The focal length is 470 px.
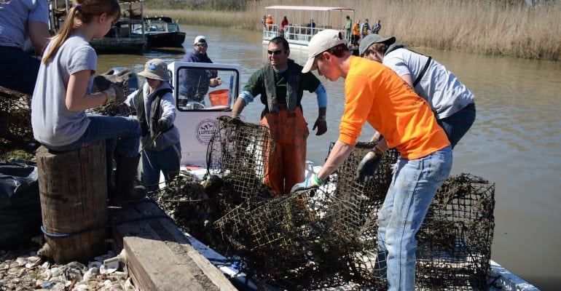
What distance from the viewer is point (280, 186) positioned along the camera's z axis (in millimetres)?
4816

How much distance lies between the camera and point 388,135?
109 inches

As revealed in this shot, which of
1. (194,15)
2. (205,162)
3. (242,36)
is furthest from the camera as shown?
(194,15)

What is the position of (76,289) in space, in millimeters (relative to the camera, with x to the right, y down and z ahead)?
(-1146, 814, 2645)

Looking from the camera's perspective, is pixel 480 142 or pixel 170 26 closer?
pixel 480 142

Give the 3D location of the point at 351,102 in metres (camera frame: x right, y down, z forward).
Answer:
(0.40, -0.24, 2.64)

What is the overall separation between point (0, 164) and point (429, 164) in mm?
2866

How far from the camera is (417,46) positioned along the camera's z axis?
27266 millimetres

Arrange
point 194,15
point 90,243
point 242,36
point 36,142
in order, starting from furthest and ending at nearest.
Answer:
1. point 194,15
2. point 242,36
3. point 36,142
4. point 90,243

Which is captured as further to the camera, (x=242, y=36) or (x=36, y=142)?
(x=242, y=36)

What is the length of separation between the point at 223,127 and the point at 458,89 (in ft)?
6.17

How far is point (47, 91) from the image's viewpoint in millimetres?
2582

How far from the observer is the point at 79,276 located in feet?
9.16

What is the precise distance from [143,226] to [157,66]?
60.1 inches

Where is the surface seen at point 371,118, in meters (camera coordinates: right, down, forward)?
(0.54, -0.16, 2.81)

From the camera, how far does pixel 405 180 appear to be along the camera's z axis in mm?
2746

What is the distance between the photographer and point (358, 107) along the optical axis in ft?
8.63

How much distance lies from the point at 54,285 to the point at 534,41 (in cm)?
2496

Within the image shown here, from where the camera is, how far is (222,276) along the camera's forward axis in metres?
2.55

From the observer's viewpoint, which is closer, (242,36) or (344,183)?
(344,183)

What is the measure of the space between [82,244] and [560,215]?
6447 millimetres

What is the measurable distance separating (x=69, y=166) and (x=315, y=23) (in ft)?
109

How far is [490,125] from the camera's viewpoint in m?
11.7
